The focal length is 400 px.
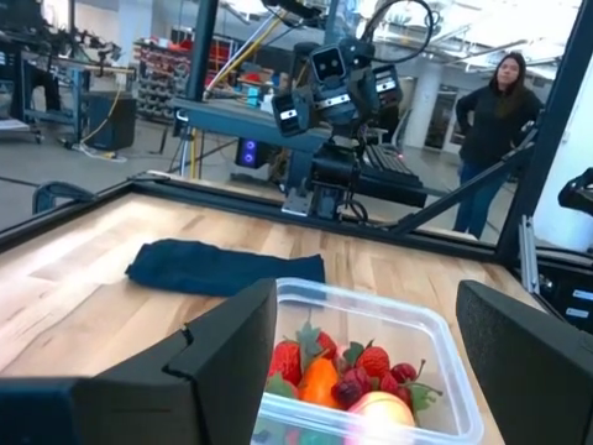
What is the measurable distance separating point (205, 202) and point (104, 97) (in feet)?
11.76

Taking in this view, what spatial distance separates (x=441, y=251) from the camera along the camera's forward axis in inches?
28.98

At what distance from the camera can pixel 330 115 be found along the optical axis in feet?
1.92

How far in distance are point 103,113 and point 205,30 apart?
129.36 inches

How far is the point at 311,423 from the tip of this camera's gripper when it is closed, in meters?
0.17

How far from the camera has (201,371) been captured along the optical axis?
0.06m

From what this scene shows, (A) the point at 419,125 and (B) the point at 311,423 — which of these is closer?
(B) the point at 311,423

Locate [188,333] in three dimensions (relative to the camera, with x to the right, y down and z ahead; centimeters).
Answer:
(-2.0, 2.0, 7.5)

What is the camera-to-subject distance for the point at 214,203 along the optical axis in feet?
2.46

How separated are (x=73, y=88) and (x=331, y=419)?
4.37 meters

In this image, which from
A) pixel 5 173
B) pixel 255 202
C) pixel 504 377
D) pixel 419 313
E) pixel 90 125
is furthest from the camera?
pixel 90 125

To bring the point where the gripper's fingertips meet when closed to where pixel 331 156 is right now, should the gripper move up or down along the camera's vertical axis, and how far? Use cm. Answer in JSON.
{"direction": "up", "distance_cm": 14.1}

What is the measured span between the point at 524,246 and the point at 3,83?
4611 millimetres

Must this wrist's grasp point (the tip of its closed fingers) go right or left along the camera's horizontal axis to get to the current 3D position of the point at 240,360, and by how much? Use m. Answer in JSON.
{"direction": "left", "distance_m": 0.031}

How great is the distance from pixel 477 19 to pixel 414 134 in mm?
1234

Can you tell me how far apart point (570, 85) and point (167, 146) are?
159.71 inches

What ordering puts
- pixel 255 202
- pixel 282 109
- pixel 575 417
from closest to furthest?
1. pixel 575 417
2. pixel 282 109
3. pixel 255 202

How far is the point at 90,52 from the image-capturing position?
13.799 feet

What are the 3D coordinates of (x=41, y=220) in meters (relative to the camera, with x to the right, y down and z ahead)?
(-0.315, -0.002, 0.524)

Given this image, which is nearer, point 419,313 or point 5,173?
point 419,313

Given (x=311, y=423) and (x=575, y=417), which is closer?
(x=575, y=417)

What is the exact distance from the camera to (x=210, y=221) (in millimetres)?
669

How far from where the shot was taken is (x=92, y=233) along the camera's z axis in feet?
1.80

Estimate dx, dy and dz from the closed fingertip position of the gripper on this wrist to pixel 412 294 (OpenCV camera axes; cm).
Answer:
(14.5, 8.3, 44.9)

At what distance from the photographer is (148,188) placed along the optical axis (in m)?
0.73

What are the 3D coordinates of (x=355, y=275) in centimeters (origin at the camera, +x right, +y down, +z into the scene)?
(8.8, 7.8, 58.6)

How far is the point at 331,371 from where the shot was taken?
312 mm
